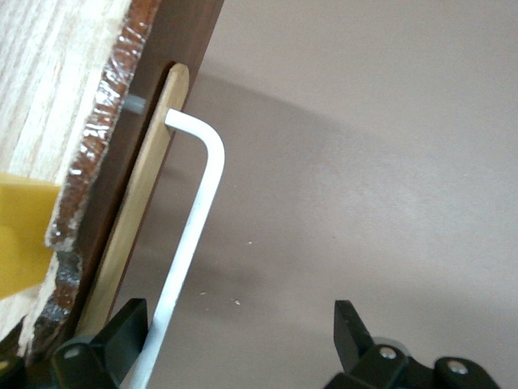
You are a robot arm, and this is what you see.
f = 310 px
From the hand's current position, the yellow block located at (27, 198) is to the left.
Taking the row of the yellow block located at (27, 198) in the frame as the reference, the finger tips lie below it.
